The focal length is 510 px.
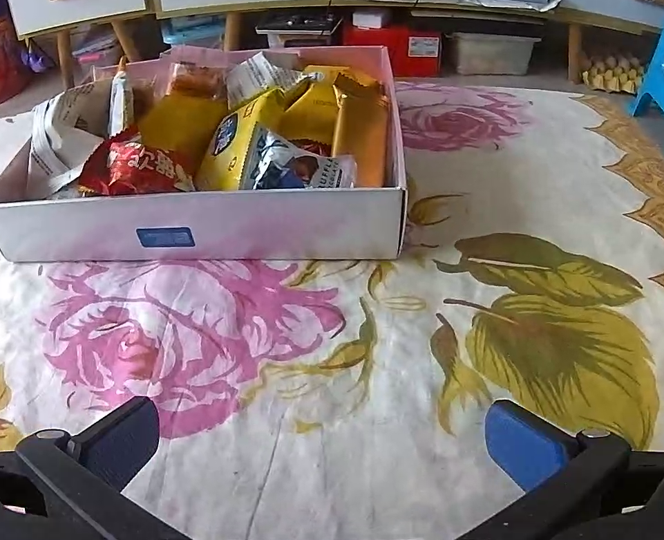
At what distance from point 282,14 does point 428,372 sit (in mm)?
1079

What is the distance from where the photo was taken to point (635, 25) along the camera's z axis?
39.13 inches

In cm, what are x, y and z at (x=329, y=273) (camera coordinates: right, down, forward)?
(-0.1, 0.2, 27.0)

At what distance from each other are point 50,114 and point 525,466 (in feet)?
1.013

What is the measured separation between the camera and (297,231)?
0.856ft

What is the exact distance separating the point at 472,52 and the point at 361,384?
3.666ft

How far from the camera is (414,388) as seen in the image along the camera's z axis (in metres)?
0.220

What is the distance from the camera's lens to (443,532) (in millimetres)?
173

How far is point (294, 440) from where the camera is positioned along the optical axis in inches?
7.97

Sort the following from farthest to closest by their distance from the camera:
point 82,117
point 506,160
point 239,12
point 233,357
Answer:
point 239,12
point 506,160
point 82,117
point 233,357

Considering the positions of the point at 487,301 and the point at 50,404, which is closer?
the point at 50,404

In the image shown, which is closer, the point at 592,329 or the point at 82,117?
the point at 592,329

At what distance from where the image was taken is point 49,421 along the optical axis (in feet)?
0.688

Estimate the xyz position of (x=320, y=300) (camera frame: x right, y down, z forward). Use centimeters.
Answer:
(-0.6, 1.5, 25.7)

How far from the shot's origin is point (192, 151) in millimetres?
298

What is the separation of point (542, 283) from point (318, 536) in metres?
0.176

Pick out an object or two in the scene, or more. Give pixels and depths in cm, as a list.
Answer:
- box (194, 227): 25.9 cm

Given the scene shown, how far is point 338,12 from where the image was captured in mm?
1075
